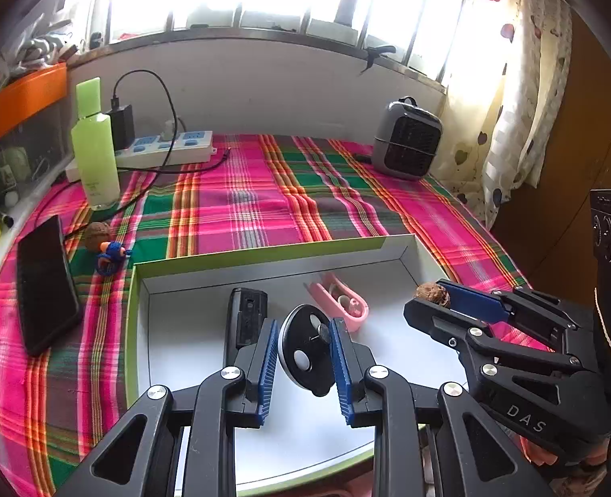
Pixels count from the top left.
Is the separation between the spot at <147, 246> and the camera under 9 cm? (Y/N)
N
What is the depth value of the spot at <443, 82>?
51.7 cm
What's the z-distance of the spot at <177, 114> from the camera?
40.8 cm
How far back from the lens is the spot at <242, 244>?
21.8 cm
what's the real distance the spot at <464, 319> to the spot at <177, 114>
55.9 cm
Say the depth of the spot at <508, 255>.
31.9 cm
